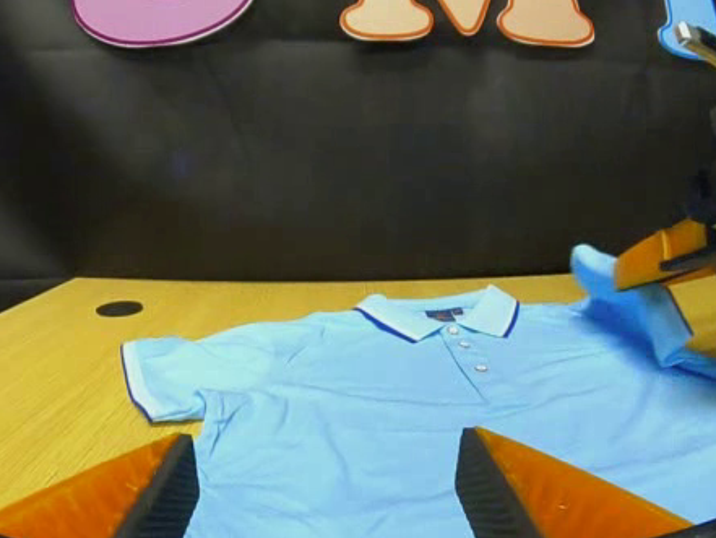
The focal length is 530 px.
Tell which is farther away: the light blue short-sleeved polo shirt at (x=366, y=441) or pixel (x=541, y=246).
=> pixel (x=541, y=246)
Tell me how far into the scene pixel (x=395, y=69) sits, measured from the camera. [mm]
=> approx. 584 millimeters
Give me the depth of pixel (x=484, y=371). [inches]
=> approx. 14.6 inches
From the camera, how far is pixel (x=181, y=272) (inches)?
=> approx. 25.7 inches
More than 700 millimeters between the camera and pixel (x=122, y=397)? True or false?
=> false
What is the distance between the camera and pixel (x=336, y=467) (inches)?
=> approx. 10.0 inches
